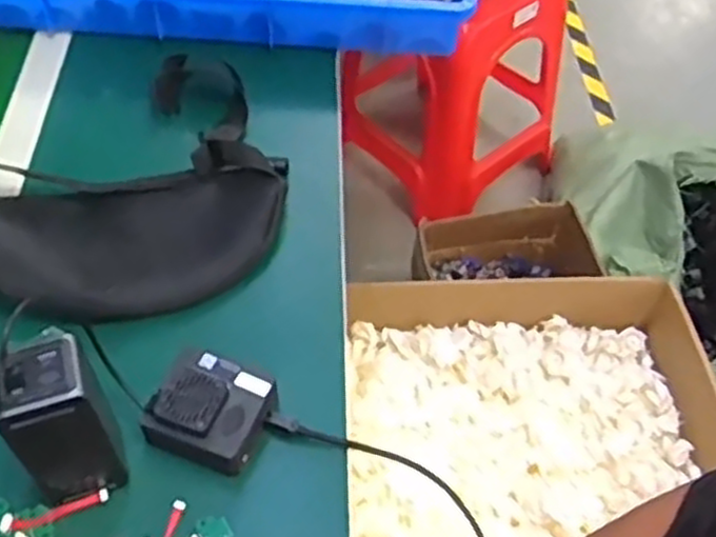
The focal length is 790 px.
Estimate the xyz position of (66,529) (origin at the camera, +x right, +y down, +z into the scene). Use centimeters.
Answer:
(-19.6, 17.5, 53.3)

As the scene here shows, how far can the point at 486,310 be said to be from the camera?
115.5 cm

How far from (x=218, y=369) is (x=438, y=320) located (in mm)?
621

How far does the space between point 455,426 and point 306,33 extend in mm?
555

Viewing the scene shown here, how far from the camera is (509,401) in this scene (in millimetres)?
1096

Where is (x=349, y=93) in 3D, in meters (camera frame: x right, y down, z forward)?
(-0.020, -0.384, 1.710)

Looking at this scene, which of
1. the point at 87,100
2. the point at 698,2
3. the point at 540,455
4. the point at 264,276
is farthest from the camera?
the point at 698,2

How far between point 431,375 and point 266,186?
49.9cm

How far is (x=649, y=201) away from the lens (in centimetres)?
137.3

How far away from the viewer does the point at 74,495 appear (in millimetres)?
532

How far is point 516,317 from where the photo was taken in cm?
115.5

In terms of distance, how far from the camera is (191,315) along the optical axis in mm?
649

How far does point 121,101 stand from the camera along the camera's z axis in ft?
2.620

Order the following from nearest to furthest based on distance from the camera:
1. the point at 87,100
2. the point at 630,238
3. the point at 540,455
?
the point at 87,100, the point at 540,455, the point at 630,238

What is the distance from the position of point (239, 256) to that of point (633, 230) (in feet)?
3.028

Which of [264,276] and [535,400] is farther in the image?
[535,400]

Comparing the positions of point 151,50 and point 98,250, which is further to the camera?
point 151,50

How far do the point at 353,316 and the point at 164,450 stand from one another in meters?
0.593

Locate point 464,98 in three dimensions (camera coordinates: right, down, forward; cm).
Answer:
(20.1, -32.2, 148.1)

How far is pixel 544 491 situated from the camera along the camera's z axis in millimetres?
1016

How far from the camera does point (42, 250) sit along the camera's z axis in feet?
2.151

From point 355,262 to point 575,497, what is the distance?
2.438 ft

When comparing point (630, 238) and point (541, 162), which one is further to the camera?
point (541, 162)
